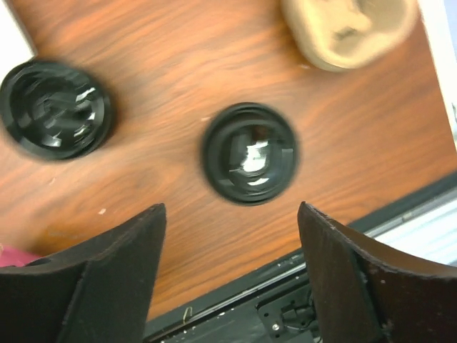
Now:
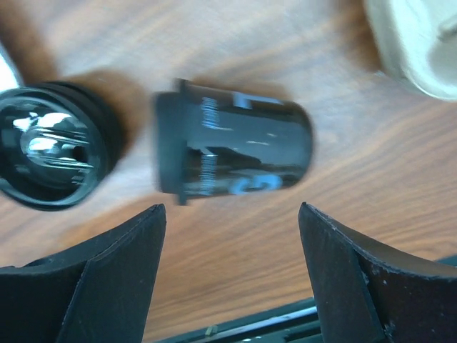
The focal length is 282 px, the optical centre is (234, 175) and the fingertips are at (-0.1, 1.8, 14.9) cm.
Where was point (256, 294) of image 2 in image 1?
[228, 261]
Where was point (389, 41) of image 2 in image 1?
[301, 30]
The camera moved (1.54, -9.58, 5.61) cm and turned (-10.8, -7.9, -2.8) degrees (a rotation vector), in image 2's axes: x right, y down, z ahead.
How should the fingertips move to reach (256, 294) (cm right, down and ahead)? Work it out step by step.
In image 1: (228, 261)
Lens distortion: small
Corrected for the turn = (228, 261) rotated by (10.8, 7.9, 2.8) degrees = (264, 206)
Shift in y = 206 - 294 = -88 px
Pixels from centre = 206 - 175 = 31 px
Depth = (focal length * move down - pixels from centre * move ahead) / shift = (282 * (-9.58) - 31 * 5.61) / (-88) = (-2701.56 - 173.91) / (-88) = -2875.47 / (-88) = 32.7 cm
Right of the camera = (x - centre x) * depth / focal length = (256 - 234) * 32.7 / 282 = 2.6 cm
Down from the camera = (y - centre y) * depth / focal length = (294 - 175) * 32.7 / 282 = 13.8 cm
Offset = (right, down, depth) - fingertips = (2.6, 13.8, 32.7) - (-0.1, 1.8, 14.9) = (2.7, 12.0, 17.8) cm
Between the fingers? no
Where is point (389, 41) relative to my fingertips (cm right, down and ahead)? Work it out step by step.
In image 1: (301, 30)
Lens distortion: small
Corrected for the turn = (301, 30) rotated by (10.8, 7.9, 2.8) degrees = (366, -50)
Shift in y = -50 - 41 = -91 px
Pixels from centre = -50 - 175 = -225 px
Depth = (focal length * move down - pixels from centre * move ahead) / shift = (282 * (-9.58) - (-225) * 5.61) / (-91) = (-2701.56 - (-1262.25)) / (-91) = -1439.31 / (-91) = 15.8 cm
Right of the camera ~ 8.8 cm
Down from the camera ~ -7.7 cm
Offset = (right, down, depth) - fingertips = (8.8, -7.7, 15.8) - (-0.1, 1.8, 14.9) = (8.9, -9.5, 0.9) cm
Between the fingers? no
